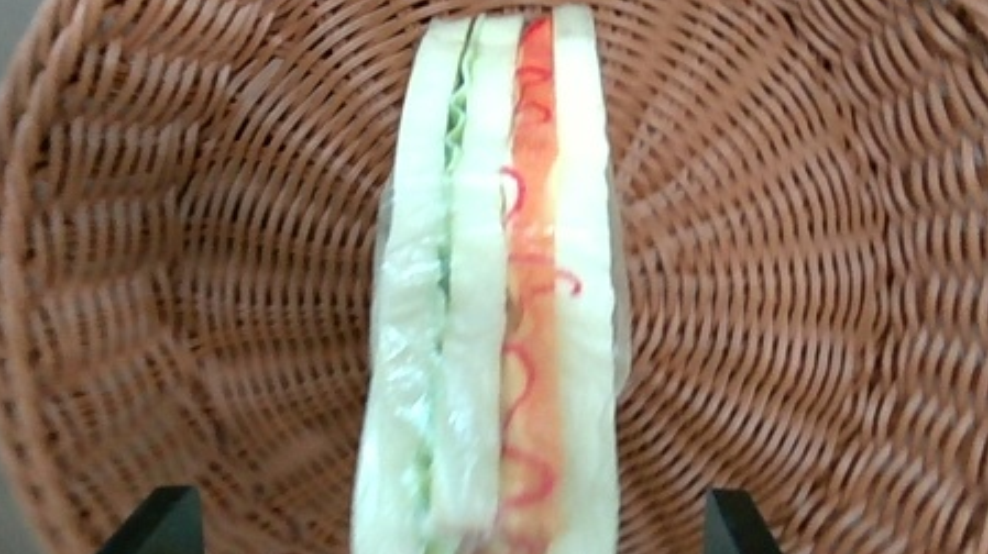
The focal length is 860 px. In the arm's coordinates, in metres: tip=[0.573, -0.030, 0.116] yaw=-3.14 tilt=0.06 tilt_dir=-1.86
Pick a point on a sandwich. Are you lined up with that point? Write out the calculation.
Sandwich: pixel (491, 328)
Spot straight below the gripper: (459, 502)
Gap right in the image ≈ 0.007 m
Gap up in the image ≈ 0.031 m
Image right, in the arm's axes = (cos(yaw), sin(yaw)) = (cos(-3.14), sin(-3.14)) = (-1.000, -0.002)
Image up, in the arm's axes = (-sin(yaw), cos(yaw)) = (0.002, -1.000)
Move = gap right × image right + gap up × image up = 0.007 × (-1.000, -0.002) + 0.031 × (0.002, -1.000) = (-0.007, -0.031) m
New position = tip + move = (0.573, -0.030) + (-0.007, -0.031) = (0.566, -0.061) m
Distance to move = √((-0.007)² + (-0.031)²) = 0.032 m
Lined up (within 0.02 m)? 0.032 ≥ 0.02, so no
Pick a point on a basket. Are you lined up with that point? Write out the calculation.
Basket: pixel (870, 130)
Spot straight below the gripper: (459, 502)
Gap right in the image ≈ 0.120 m
Gap up in the image ≈ 0.070 m
Image right, in the arm's axes = (cos(yaw), sin(yaw)) = (cos(-3.14), sin(-3.14)) = (-1.000, -0.002)
Image up, in the arm's axes = (-sin(yaw), cos(yaw)) = (0.002, -1.000)
Move = gap right × image right + gap up × image up = 0.120 × (-1.000, -0.002) + 0.070 × (0.002, -1.000) = (-0.120, -0.070) m
New position = tip + move = (0.573, -0.030) + (-0.120, -0.070) = (0.453, -0.100) m
Distance to move = √((-0.120)² + (-0.070)²) = 0.139 m
Lined up (within 0.02 m)? 0.139 ≥ 0.02, so no
